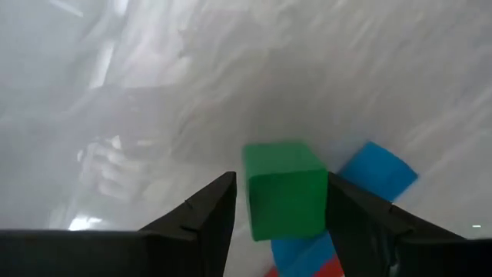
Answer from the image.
I need the width of the green cube at x=286, y=171. Answer in m. Answer in JSON.
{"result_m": 0.030}
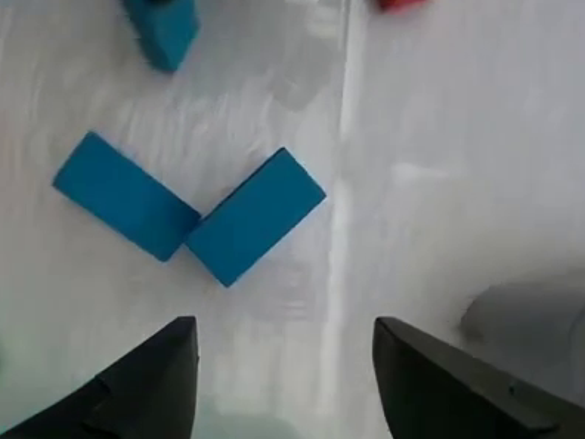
I need the width of the blue block at x=104, y=182. Answer in m. Answer in JSON.
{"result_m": 0.030}
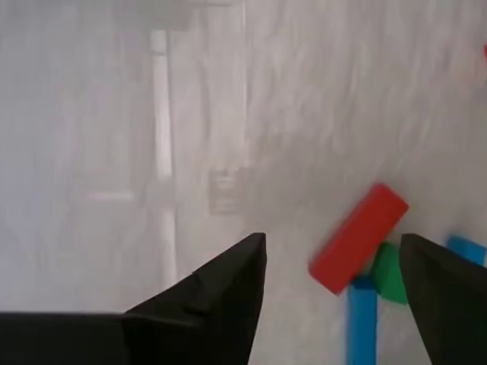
I need the width of the red block at x=338, y=263. Answer in m. Answer in JSON.
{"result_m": 0.027}
